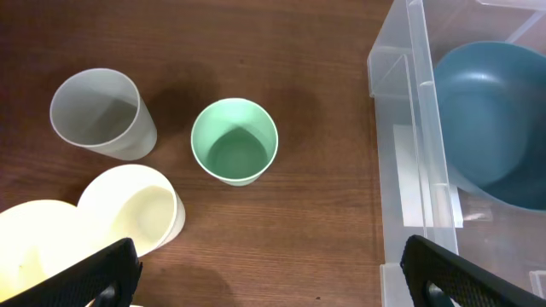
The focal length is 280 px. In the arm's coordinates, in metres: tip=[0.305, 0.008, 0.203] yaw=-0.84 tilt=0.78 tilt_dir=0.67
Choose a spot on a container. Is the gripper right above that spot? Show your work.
Container: pixel (491, 231)
Spot straight below the gripper: (260, 248)
Offset right in the image ≈ 0.270 m
Offset up in the image ≈ 0.020 m
Image right, in the arm's axes = (cos(yaw), sin(yaw)) = (cos(-0.84), sin(-0.84)) = (0.667, -0.745)
Image up, in the arm's axes = (-sin(yaw), cos(yaw)) = (0.745, 0.667)
Move = offset right · image right + offset up · image up = 0.270 · (0.667, -0.745) + 0.020 · (0.745, 0.667) = (0.195, -0.188) m
New position = tip + move = (0.305, 0.008) + (0.195, -0.188) = (0.500, -0.180) m
Distance to move = √(0.195² + (-0.188)²) = 0.271 m
Lined up (within 0.02 m)? 0.271 ≥ 0.02, so no
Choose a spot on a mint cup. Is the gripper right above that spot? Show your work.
Mint cup: pixel (234, 131)
Spot straight below the gripper: (260, 248)
Offset right in the image ≈ -0.032 m
Offset up in the image ≈ 0.126 m
Image right, in the arm's axes = (cos(yaw), sin(yaw)) = (cos(-0.84), sin(-0.84)) = (0.667, -0.745)
Image up, in the arm's axes = (-sin(yaw), cos(yaw)) = (0.745, 0.667)
Move = offset right · image right + offset up · image up = -0.032 · (0.667, -0.745) + 0.126 · (0.745, 0.667) = (0.073, 0.108) m
New position = tip + move = (0.305, 0.008) + (0.073, 0.108) = (0.378, 0.116) m
Distance to move = √(0.073² + 0.108²) = 0.130 m
Lined up (within 0.02 m)? 0.130 ≥ 0.02, so no
